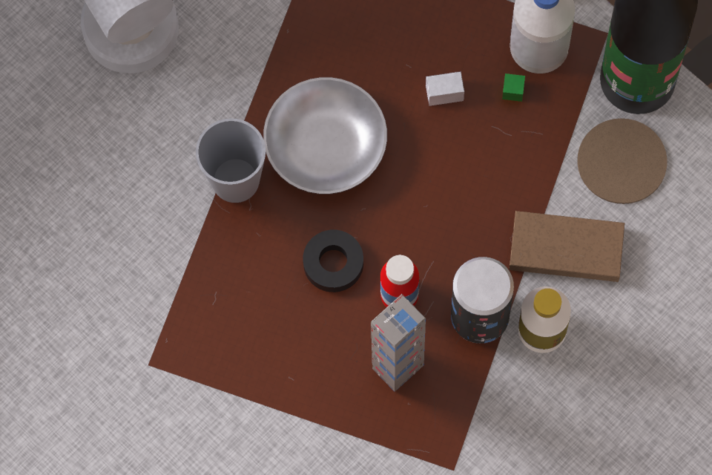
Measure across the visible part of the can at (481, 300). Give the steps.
Physical size ≈ 6.5 cm
Endpoints: (451, 297), (511, 303)
Apparent size = √((511 - 451)² + (303 - 297)²) = 60 px
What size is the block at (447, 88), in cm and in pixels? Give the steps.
Physical size ≈ 4.3 cm
Endpoints: (426, 91), (463, 86)
Apparent size = √((463 - 426)² + (91 - 86)²) = 37 px
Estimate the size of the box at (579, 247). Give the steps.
Physical size ≈ 12.4 cm
Endpoints: (512, 240), (622, 252)
Apparent size = √((622 - 512)² + (252 - 240)²) = 111 px
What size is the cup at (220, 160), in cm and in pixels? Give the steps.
Physical size ≈ 7.8 cm
Endpoints: (197, 160), (263, 160)
Apparent size = 263 - 197 = 66 px
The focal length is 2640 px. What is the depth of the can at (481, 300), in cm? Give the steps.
Depth = focal length · physical size / apparent size = 2640 · 6.5 / 60 = 286.0 cm
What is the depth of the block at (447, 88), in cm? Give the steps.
Depth = focal length · physical size / apparent size = 2640 · 4.3 / 37 = 306.8 cm
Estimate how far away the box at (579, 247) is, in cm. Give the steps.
Depth = focal length · physical size / apparent size = 2640 · 12.4 / 111 = 294.9 cm
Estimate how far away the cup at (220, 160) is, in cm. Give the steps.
Depth = focal length · physical size / apparent size = 2640 · 7.8 / 66 = 312.0 cm
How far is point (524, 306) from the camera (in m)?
2.893
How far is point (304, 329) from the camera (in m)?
2.974
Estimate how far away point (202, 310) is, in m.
2.982
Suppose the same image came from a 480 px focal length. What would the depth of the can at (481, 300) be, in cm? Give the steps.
Depth = focal length · physical size / apparent size = 480 · 6.5 / 60 = 52.0 cm
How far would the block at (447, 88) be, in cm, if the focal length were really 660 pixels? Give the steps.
Depth = focal length · physical size / apparent size = 660 · 4.3 / 37 = 76.7 cm
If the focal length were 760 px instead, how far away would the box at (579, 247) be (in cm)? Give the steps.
Depth = focal length · physical size / apparent size = 760 · 12.4 / 111 = 84.9 cm
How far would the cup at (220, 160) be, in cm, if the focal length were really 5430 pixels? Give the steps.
Depth = focal length · physical size / apparent size = 5430 · 7.8 / 66 = 641.7 cm
